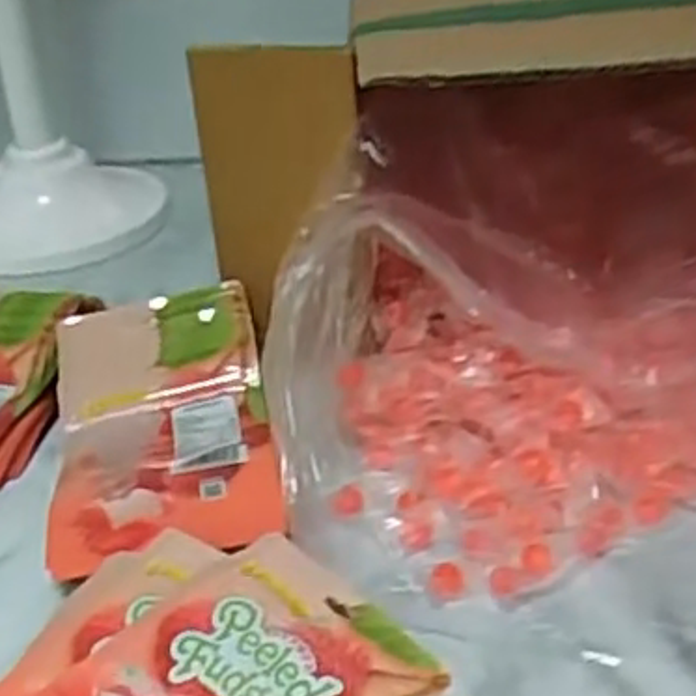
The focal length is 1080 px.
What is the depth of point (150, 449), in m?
0.754
